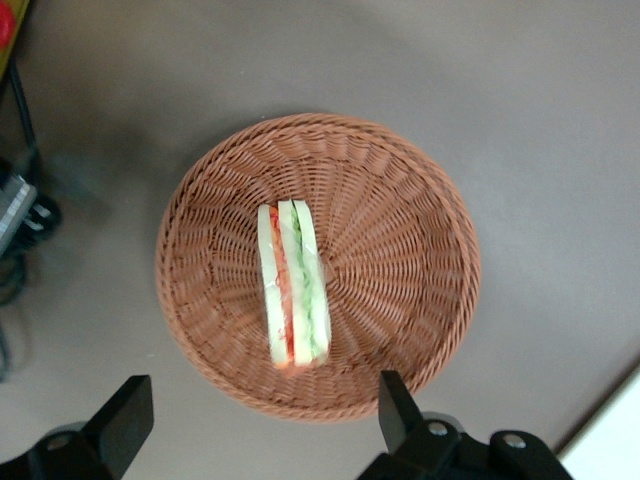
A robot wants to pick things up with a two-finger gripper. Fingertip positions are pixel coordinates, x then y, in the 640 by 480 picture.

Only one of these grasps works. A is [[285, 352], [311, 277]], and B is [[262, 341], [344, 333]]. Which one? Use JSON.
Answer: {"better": "B", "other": "slips"}

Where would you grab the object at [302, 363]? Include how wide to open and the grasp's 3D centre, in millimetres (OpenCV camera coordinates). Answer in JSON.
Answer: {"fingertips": [[255, 307], [340, 324]], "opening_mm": 70, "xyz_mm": [-20, 57, 313]}

